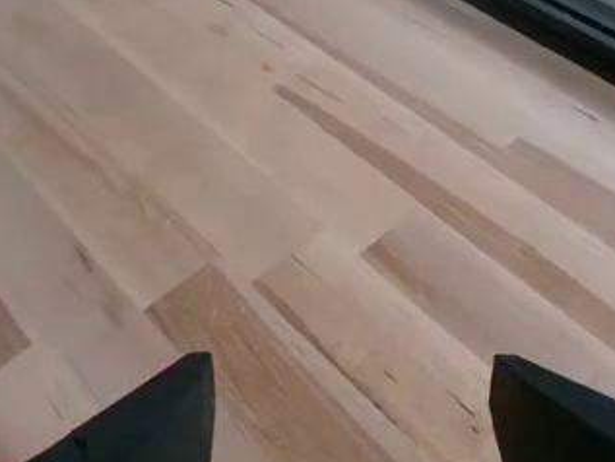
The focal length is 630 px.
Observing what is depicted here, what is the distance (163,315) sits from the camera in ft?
0.900

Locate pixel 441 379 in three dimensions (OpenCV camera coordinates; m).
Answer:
(0.054, 0.061, 0.253)

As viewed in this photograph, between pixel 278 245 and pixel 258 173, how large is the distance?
1.81 inches

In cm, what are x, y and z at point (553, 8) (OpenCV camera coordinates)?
(14.3, -12.8, 37.2)

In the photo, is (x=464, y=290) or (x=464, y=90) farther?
(x=464, y=90)

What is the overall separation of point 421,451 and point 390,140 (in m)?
0.164

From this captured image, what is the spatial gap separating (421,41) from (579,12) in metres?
0.090

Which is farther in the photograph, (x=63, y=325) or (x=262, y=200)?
(x=262, y=200)

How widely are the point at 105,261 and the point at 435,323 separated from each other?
15.3 centimetres

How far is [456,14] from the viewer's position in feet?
1.292

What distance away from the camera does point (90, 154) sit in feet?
1.092

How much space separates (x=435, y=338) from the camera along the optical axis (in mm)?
264

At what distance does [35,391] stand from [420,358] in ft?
0.523

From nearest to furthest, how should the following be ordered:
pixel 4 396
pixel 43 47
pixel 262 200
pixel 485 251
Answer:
1. pixel 4 396
2. pixel 485 251
3. pixel 262 200
4. pixel 43 47

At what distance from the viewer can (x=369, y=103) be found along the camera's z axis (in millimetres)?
350

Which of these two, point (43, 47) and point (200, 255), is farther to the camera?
point (43, 47)

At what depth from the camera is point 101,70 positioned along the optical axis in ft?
1.220

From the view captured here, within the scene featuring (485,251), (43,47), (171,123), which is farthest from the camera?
(43,47)

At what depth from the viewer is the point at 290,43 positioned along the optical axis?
0.382 metres

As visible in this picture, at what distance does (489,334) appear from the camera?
265 millimetres

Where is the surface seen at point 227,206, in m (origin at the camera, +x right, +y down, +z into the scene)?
(-0.039, -0.012, 0.310)

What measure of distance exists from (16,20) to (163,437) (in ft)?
1.311

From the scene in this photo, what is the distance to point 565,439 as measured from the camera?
80mm
